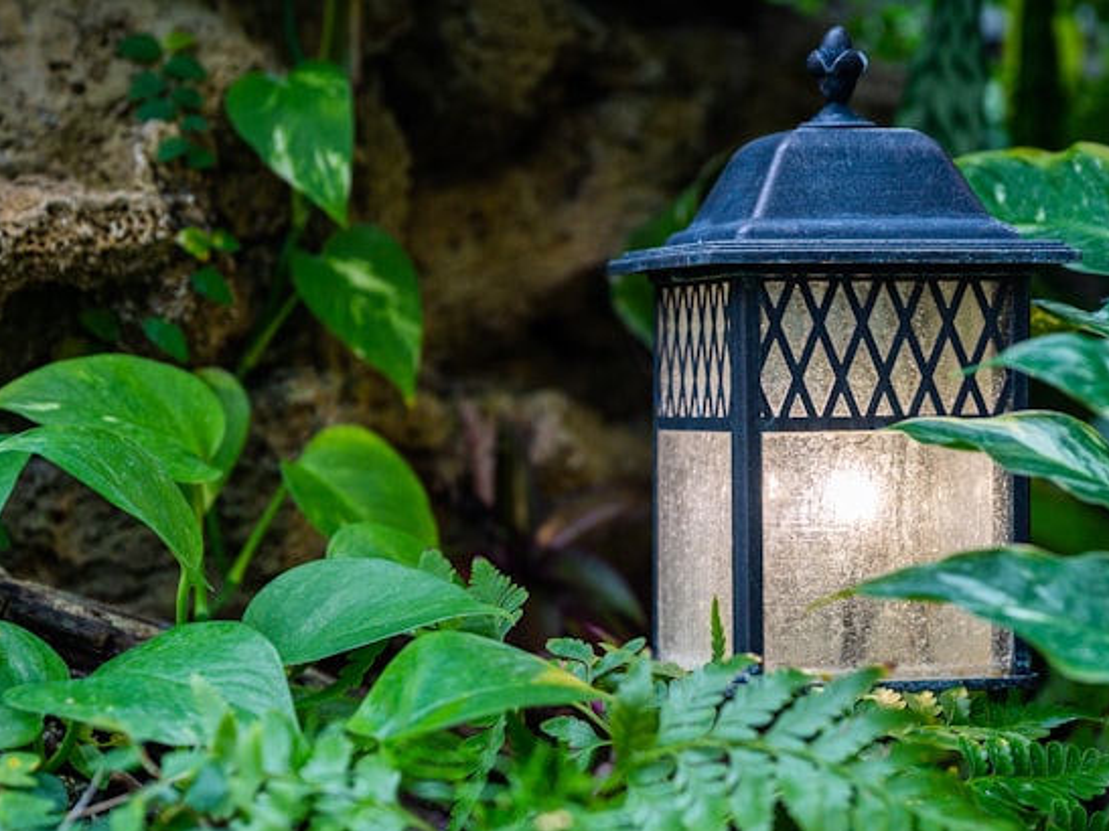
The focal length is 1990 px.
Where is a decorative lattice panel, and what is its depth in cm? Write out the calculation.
Pixel: (880, 347)
Opposite edges: (761, 357), (1008, 341)
Size in the image = √((1008 − 761)² + (357 − 341)²) = 248 px
Physical size ≈ 11.4 cm
Distance from the camera = focal length × physical size ÷ size in the image = 1990 × 11.4 ÷ 248 = 91.5 cm
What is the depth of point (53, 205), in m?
1.165
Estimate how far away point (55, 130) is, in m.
1.227
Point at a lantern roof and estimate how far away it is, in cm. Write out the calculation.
Pixel: (842, 199)
Opposite edges: (615, 260), (1073, 252)
Size in the image = √((1073 − 615)² + (260 − 252)²) = 458 px
Physical size ≈ 21.2 cm
Distance from the camera = focal length × physical size ÷ size in the image = 1990 × 21.2 ÷ 458 = 92.1 cm
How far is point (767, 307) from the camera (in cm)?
90.2
